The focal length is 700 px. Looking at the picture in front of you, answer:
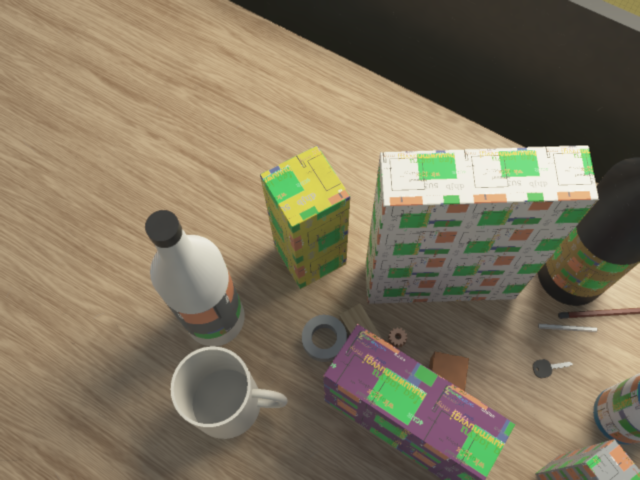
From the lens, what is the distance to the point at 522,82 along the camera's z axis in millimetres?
998

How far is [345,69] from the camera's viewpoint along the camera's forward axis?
1.03 m

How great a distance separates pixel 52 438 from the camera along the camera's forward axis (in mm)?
841

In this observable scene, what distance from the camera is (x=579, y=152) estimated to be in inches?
24.94

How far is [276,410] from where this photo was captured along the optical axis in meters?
0.85

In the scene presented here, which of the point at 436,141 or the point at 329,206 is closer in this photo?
the point at 329,206

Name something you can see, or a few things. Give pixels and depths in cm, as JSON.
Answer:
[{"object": "mug", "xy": [219, 393], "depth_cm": 85.4}, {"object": "box", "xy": [472, 220], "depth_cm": 65.3}]

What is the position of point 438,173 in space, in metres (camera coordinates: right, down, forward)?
(0.106, -0.060, 0.628)

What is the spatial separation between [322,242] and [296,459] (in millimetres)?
260

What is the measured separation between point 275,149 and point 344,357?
0.38 m

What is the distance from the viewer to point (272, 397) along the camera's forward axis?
761mm

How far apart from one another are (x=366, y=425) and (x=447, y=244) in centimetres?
24.8

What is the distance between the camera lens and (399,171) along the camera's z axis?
62.9 cm

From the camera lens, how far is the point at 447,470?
28.98 inches

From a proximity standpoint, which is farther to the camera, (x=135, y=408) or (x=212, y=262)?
(x=135, y=408)

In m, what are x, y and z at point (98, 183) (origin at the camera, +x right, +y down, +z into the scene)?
(-0.306, -0.078, 0.967)

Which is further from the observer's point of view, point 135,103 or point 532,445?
point 135,103

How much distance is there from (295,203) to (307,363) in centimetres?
24.2
